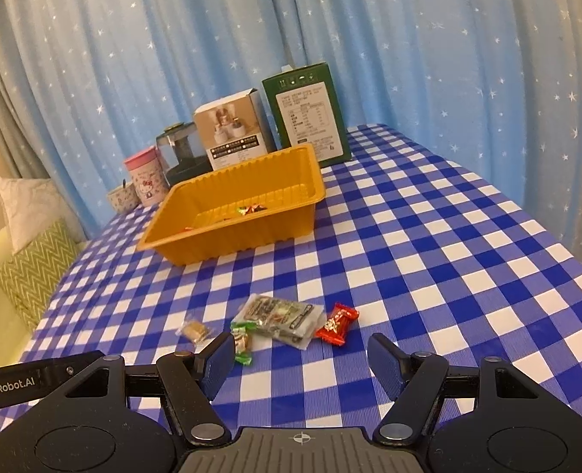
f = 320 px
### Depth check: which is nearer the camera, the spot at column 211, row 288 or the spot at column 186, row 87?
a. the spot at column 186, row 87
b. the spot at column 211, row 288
b

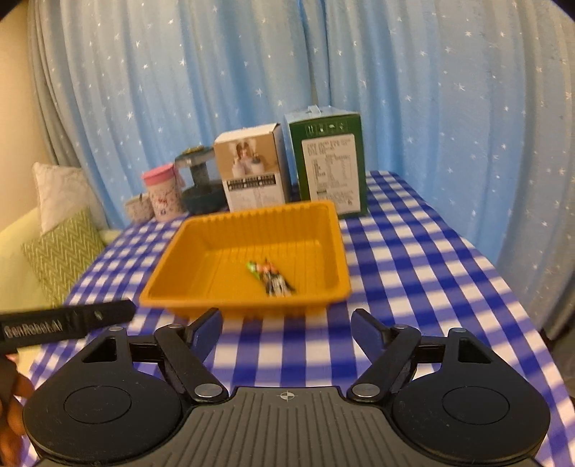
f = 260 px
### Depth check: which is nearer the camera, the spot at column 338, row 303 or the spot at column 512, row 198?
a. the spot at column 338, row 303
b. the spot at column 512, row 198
a

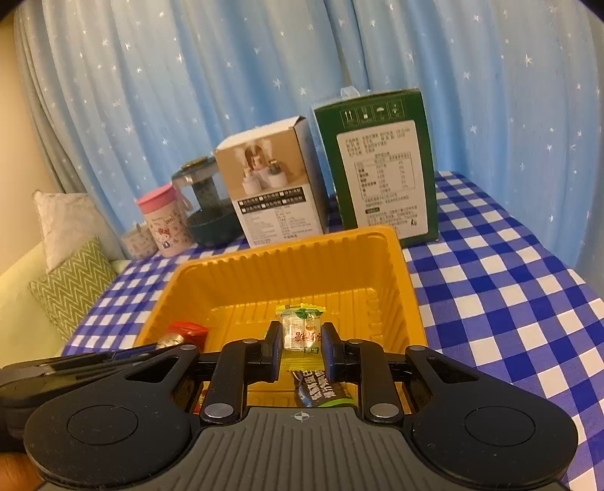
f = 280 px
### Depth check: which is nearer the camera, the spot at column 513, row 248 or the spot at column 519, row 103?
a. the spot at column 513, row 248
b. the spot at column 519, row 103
a

